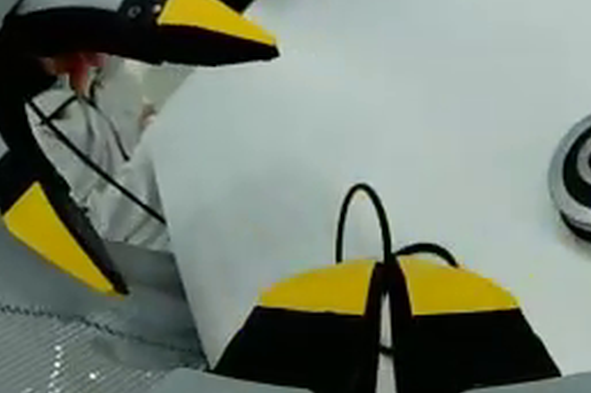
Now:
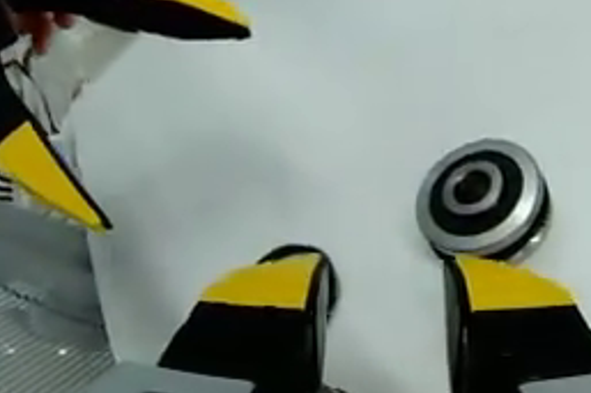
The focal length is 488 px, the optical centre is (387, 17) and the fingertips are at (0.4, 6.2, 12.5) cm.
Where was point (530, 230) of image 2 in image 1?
out of view
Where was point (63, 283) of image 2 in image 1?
[150, 311]
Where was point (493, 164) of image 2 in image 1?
out of view
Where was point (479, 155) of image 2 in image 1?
out of view
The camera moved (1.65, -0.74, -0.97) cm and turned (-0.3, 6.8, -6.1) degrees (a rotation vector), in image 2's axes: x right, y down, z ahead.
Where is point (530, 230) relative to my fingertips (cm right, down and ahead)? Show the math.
In image 1: out of view, so can't triangulate
Estimated depth ≈ 13.3 cm
Right of the camera ≈ 4.3 cm
Down from the camera ≈ 6.4 cm
From the fingertips = (right, down, depth) - fingertips = (4.3, 6.4, 13.3) - (0.4, 6.2, 12.5) = (3.9, 0.2, 0.8) cm
Is that point where the fingertips would close? maybe
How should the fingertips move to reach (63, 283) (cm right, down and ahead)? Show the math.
In image 1: (150, 311)
Lens distortion: too large to triangulate
Estimated depth ≈ 21.9 cm
Right of the camera ≈ -20.1 cm
Down from the camera ≈ 16.5 cm
From the fingertips = (right, down, depth) - fingertips = (-20.1, 16.5, 21.9) - (0.4, 6.2, 12.5) = (-20.5, 10.3, 9.4) cm
Is that point where the fingertips would close? no
